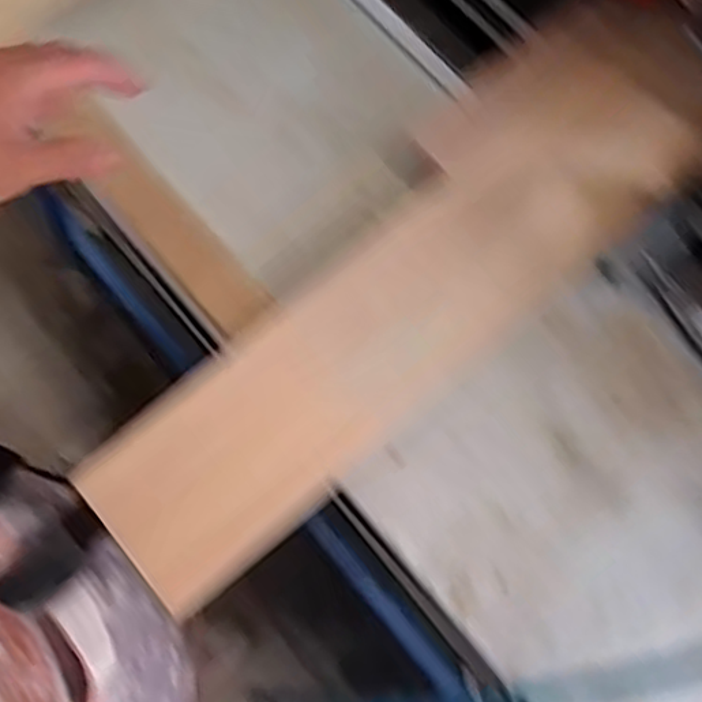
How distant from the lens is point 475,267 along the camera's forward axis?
1.767 ft

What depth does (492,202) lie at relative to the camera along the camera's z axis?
544 millimetres

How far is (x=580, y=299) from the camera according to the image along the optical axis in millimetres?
541

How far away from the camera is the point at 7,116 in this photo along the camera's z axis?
384mm

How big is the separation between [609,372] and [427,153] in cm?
18.4

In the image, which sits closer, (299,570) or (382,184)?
(382,184)

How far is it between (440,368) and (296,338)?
0.310 feet

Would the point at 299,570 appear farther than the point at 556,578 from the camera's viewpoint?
Yes

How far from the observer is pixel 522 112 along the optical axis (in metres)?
0.56

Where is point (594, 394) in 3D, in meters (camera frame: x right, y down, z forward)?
(0.153, 0.027, 0.533)

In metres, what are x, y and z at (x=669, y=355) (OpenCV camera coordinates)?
(0.203, 0.002, 0.542)

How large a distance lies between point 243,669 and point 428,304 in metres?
0.90

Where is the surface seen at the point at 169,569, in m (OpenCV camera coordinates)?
(-0.109, 0.131, 0.496)

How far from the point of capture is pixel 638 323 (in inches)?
21.38

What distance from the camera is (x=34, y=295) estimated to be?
4.842 feet

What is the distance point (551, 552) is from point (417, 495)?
3.46 inches

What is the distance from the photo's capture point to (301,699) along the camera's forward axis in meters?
1.24

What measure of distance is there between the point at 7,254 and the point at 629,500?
4.147 ft

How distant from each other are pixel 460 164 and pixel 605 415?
18.6cm

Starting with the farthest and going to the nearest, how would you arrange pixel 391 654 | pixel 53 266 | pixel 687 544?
1. pixel 53 266
2. pixel 391 654
3. pixel 687 544

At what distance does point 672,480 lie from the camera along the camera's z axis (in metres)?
0.52

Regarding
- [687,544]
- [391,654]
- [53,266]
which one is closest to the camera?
[687,544]
